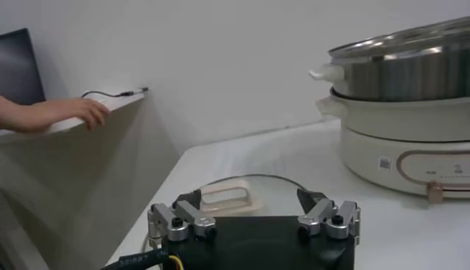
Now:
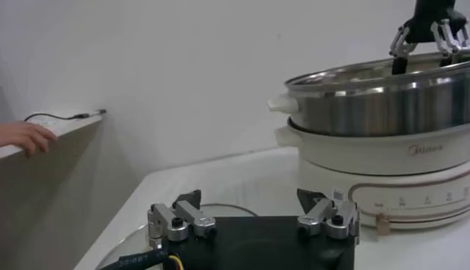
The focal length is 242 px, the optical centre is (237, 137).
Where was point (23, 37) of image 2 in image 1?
[74, 22]
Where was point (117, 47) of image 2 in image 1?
[157, 26]
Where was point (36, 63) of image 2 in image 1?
[86, 45]
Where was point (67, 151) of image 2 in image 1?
[115, 127]
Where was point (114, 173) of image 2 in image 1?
[157, 148]
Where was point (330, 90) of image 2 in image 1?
[378, 54]
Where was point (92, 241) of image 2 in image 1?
[139, 210]
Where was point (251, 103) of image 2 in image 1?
[288, 78]
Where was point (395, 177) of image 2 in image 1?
[451, 143]
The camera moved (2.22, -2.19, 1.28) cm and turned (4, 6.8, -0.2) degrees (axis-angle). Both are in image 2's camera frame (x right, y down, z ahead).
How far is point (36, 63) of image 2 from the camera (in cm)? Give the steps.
In image 1: (86, 45)
Lens distortion: small
Corrected for the turn = (86, 45) rotated by (-4, -6.8, 0.2) degrees = (48, 56)
Disparity in x = 48 − 36 = 12 px
Pixels from centre = 48 − 237 = -189 px
Depth = (focal length × move right − pixels from centre × move ahead) / disparity = (242 × 2.22 − (-189) × 1.28) / 12 = (537.24 − (-241.92)) / 12 = 779.16 / 12 = 64.9 cm
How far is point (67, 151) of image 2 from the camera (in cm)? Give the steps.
In image 1: (115, 127)
Lens distortion: small
Corrected for the turn = (115, 127) rotated by (-4, -6.8, 0.2) degrees = (77, 143)
Disparity in x = 77 − 67 = 10 px
Pixels from centre = 77 − 237 = -160 px
Depth = (focal length × move right − pixels from centre × move ahead) / disparity = (242 × 2.22 − (-160) × 1.28) / 10 = (537.24 − (-204.8)) / 10 = 742.04 / 10 = 74.2 cm
